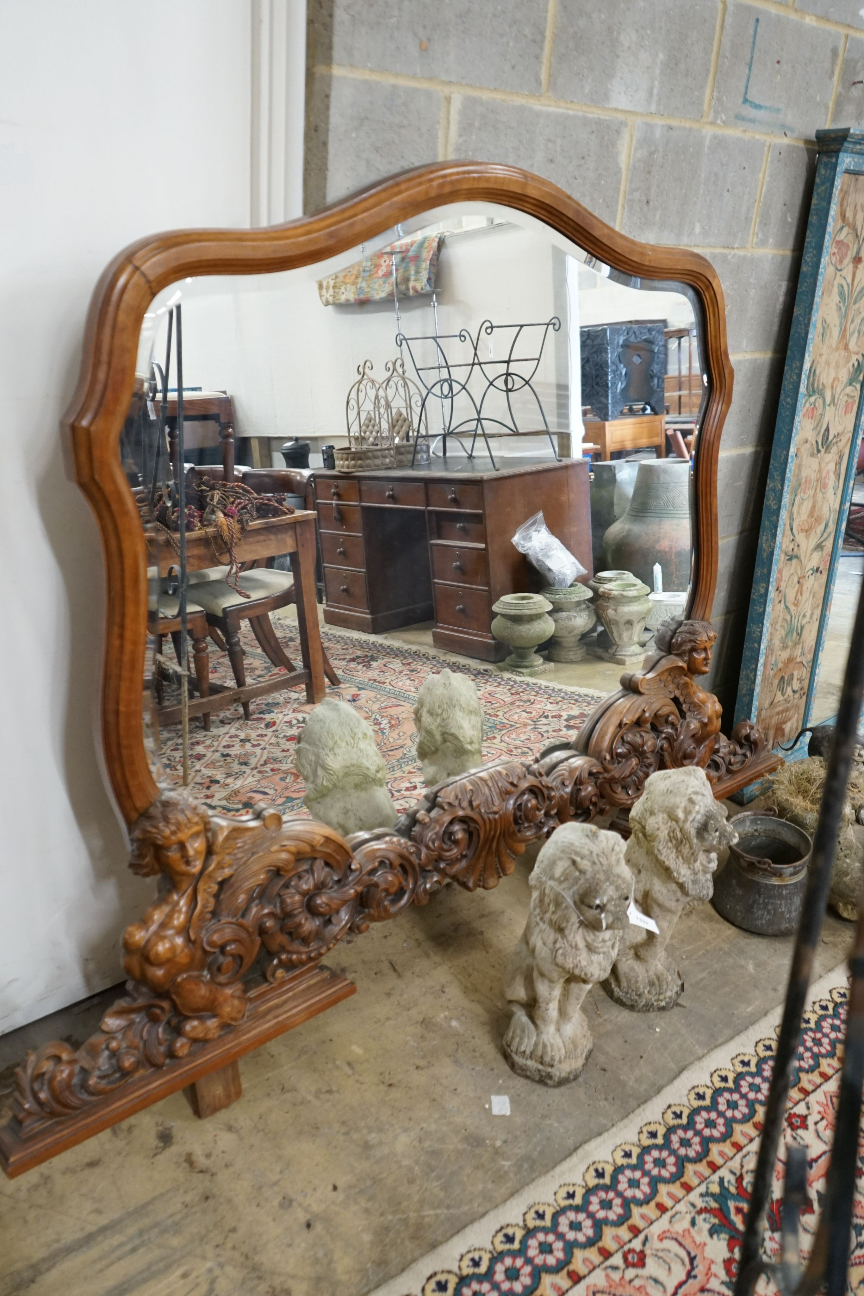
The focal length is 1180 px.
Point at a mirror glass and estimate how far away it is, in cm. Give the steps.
Pixel: (404, 489)
Opposite edges: (145, 670), (689, 292)
Size in pixels = sqrt((689 - 145)^2 + (670 - 292)^2) = 662 px
Actual size ≈ 124.8 cm
Distance from the camera = focal length * actual size / size in pixels = 1180 * 124.8 / 662 = 222.5 cm
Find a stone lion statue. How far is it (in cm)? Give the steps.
Pixel: (564, 950)
Opposite edges: (535, 1080), (592, 828)
Size in pixels = sqrt((592 - 535)^2 + (1080 - 828)^2) = 258 px
Actual size ≈ 45.4 cm
Distance from the camera = focal length * actual size / size in pixels = 1180 * 45.4 / 258 = 207.6 cm
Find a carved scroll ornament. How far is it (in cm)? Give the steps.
Pixel: (360, 875)
Opposite edges: (18, 1072), (712, 699)
Size in pixels = sqrt((712 - 18)^2 + (1072 - 699)^2) = 788 px
Actual size ≈ 138.5 cm
Distance from the camera = focal length * actual size / size in pixels = 1180 * 138.5 / 788 = 207.4 cm
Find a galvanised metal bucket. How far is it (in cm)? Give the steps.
Pixel: (763, 874)
Opposite edges: (757, 933), (772, 806)
Size in pixels = sqrt((772 - 757)^2 + (933 - 806)^2) = 128 px
Actual size ≈ 27.8 cm
Distance from the camera = focal length * actual size / size in pixels = 1180 * 27.8 / 128 = 256.3 cm
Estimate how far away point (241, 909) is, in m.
2.002
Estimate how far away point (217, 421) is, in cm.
202.1
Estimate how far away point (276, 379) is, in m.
2.055
